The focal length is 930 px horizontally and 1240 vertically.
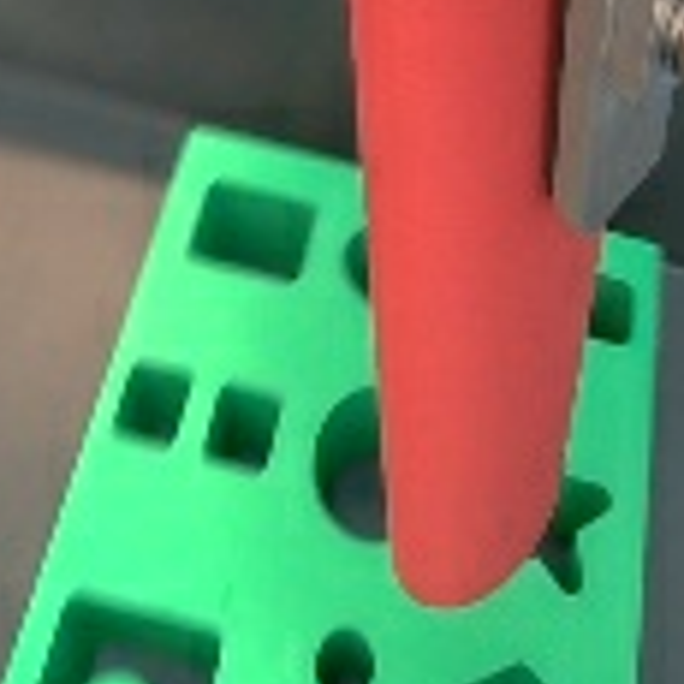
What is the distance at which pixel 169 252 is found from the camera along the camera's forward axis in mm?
429

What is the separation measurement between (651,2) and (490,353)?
0.214 ft

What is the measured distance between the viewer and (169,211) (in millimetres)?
438

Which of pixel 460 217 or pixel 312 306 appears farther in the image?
pixel 312 306

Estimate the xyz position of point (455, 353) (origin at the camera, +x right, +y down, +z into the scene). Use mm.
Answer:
(21, 1, 167)

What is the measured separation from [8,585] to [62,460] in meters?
0.05

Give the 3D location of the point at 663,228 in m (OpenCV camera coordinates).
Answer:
(0.168, -0.044, 0.468)

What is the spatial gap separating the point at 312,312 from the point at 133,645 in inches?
4.96

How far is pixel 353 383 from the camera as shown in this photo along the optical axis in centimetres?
40.1

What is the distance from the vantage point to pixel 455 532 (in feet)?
0.67

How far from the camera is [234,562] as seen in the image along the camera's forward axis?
1.224 feet

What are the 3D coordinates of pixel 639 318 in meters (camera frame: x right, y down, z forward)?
(0.135, -0.008, 0.408)

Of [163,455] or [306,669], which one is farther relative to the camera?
[163,455]

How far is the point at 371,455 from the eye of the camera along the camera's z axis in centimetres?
44.0

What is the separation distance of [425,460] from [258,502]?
0.20 meters

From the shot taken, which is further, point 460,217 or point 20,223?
point 20,223

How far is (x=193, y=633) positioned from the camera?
0.37m

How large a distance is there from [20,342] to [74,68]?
0.404ft

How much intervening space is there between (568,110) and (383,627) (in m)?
0.26

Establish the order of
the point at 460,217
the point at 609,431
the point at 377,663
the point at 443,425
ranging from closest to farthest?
the point at 460,217 → the point at 443,425 → the point at 377,663 → the point at 609,431

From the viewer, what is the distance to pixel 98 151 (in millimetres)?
514

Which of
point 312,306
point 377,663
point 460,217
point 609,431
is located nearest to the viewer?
point 460,217

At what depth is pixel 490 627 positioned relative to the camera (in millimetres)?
359
